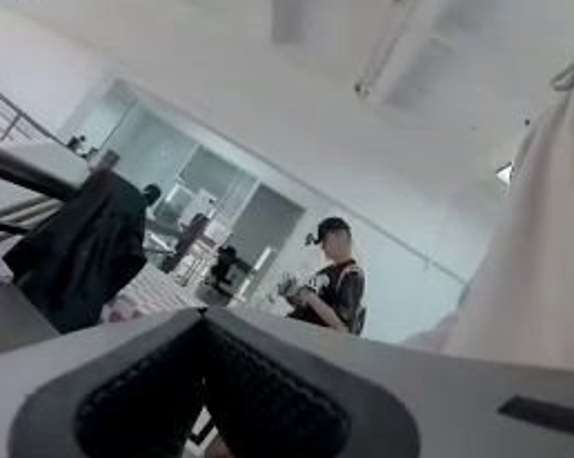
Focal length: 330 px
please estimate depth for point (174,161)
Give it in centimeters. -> Roughly 466.7 centimeters.
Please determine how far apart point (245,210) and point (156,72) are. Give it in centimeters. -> approx 231.7 centimeters
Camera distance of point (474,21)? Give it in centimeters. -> The depth is 223.1 centimeters.
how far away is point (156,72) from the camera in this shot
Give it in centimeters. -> 362.8 centimeters from the camera.
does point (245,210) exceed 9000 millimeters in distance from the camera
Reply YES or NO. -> NO
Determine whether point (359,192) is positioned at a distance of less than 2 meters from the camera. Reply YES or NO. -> NO
